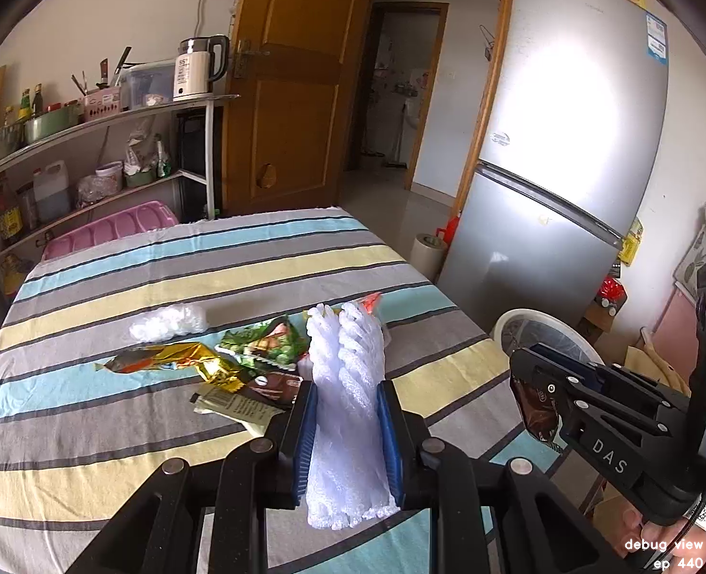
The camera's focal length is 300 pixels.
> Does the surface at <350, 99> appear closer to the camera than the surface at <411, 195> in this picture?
Yes.
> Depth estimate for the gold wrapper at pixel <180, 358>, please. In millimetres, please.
184 mm.
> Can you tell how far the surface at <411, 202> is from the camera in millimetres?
2389 mm.
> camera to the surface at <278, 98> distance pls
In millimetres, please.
1101 mm.
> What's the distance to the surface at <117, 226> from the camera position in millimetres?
772 mm.
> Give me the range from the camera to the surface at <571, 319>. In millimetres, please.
697 mm.
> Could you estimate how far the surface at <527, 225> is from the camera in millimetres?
700 mm.
